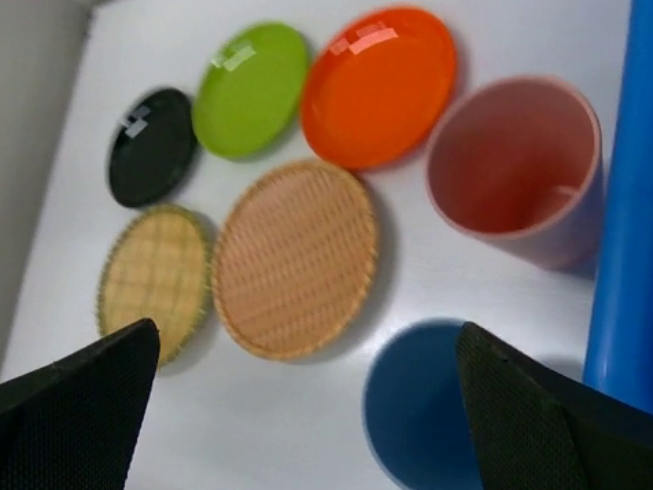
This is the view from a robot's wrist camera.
tool tip to the blue cup near [413, 401] along axis (inches): 2.0
tool tip to the pink cup near [513, 151] along axis (inches): 6.8
end effector lateral offset to the pink cup near [513, 151] (inches): right by 4.5
the blue cup near [413, 401] sideways distance from gripper (inches): right by 2.1
